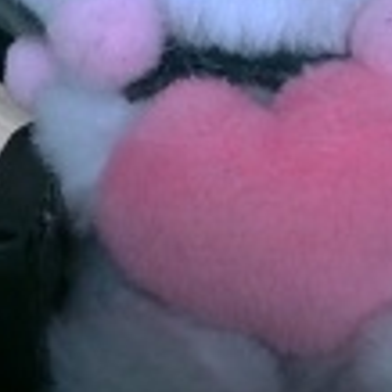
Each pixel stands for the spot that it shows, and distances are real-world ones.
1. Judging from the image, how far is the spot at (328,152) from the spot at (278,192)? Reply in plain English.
The distance is about 5 mm.
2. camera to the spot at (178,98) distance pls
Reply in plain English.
About 66 mm.
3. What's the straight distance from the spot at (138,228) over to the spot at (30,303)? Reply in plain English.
Best guess: 14 mm.
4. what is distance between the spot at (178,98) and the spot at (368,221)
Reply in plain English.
roughly 19 mm
